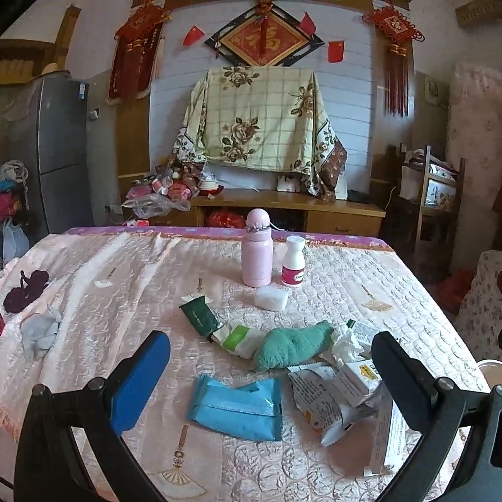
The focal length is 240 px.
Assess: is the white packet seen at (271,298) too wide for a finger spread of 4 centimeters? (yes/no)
yes

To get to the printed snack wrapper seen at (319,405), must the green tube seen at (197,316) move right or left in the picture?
right

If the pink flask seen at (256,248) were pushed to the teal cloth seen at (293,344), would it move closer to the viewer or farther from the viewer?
closer

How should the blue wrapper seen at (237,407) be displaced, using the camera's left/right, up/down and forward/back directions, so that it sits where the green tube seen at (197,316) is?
left 8.1 centimeters, up 8.6 centimeters and forward 13.2 centimeters

